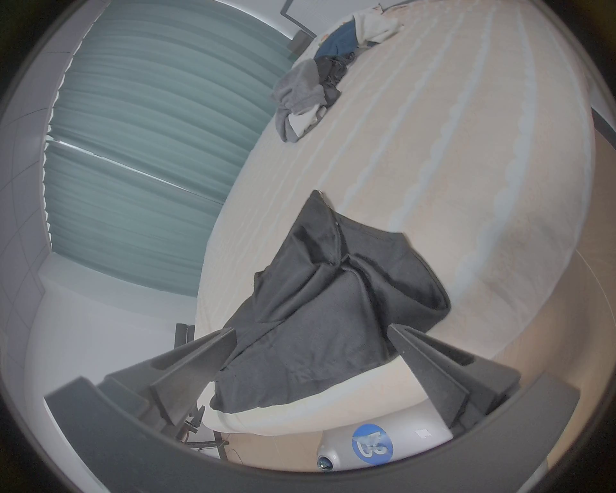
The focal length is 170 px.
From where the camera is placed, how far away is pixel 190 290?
2.17 metres

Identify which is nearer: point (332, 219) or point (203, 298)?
point (332, 219)

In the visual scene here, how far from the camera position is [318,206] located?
223 millimetres

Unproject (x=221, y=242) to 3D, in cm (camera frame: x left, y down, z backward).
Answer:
(44.5, -2.3, -80.7)

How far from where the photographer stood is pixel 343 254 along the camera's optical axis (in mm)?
173

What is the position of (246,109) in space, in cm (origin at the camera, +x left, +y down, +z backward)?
(53.8, -121.1, -116.4)

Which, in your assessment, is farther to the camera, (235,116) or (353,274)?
(235,116)

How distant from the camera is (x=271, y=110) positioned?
124.3cm

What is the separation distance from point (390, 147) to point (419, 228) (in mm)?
114

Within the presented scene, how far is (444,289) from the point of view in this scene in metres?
0.10

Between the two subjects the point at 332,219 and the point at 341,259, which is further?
the point at 332,219

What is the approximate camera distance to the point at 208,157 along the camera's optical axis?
50.82 inches

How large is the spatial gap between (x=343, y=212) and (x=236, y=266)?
0.39m

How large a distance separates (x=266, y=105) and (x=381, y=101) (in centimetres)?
152.4

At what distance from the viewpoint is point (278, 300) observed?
0.22 metres

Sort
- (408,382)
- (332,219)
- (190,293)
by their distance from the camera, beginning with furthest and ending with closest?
(190,293) > (332,219) > (408,382)

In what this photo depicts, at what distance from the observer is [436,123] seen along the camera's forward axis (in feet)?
0.41

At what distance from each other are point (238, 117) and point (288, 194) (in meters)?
1.45

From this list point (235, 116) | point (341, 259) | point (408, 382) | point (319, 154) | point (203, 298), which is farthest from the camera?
point (235, 116)

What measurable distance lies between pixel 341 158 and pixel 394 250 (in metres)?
0.18

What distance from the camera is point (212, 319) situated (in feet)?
1.82

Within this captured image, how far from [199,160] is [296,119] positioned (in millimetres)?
1425

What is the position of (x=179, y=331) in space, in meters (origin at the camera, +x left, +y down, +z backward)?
(1.745, 1.143, -1.761)
